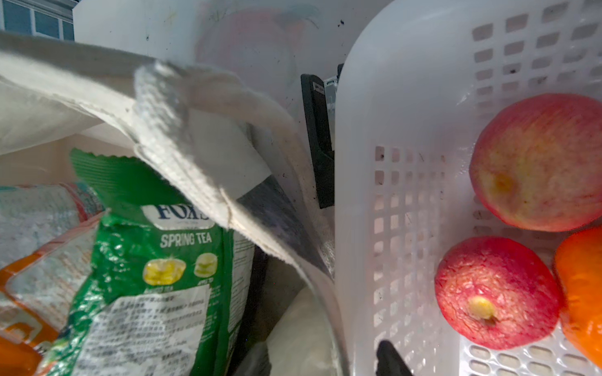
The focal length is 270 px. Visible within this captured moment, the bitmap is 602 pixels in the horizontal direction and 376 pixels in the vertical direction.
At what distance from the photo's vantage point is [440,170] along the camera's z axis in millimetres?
165

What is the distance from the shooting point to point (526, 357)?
159 mm

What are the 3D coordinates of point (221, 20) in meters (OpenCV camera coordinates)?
(-0.089, -0.177, 0.326)

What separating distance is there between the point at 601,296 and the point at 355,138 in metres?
0.12

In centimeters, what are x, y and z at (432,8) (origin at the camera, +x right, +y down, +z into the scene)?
(4.7, -6.0, 9.8)

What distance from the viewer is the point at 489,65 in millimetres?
118

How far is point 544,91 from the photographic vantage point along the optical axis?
12.6 cm

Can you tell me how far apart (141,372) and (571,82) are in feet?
0.76

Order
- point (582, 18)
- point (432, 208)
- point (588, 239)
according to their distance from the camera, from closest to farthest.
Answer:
point (582, 18)
point (588, 239)
point (432, 208)

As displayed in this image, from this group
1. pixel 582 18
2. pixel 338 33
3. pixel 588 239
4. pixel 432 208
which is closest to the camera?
pixel 582 18

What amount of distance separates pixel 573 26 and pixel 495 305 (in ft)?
0.37

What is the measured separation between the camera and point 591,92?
4.71 inches

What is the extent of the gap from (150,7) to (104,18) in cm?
15.1

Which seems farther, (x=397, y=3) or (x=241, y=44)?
(x=241, y=44)

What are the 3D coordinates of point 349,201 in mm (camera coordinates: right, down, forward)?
(22, 6, 120)

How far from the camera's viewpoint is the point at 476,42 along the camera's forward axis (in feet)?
0.35

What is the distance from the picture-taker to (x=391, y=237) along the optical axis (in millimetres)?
133

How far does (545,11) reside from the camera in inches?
3.55

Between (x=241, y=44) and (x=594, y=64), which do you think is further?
(x=241, y=44)

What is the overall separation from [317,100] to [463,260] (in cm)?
15.8

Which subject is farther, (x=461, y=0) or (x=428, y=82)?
(x=428, y=82)

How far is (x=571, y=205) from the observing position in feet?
0.35

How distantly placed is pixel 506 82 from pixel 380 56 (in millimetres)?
67
